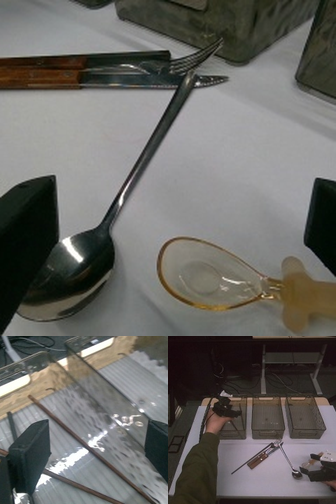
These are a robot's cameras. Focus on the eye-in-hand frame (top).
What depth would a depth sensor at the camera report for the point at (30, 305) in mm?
About 92mm
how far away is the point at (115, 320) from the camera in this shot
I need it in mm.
About 121mm
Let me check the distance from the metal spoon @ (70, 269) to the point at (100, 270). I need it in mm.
About 15mm
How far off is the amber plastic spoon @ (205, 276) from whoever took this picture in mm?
About 131mm
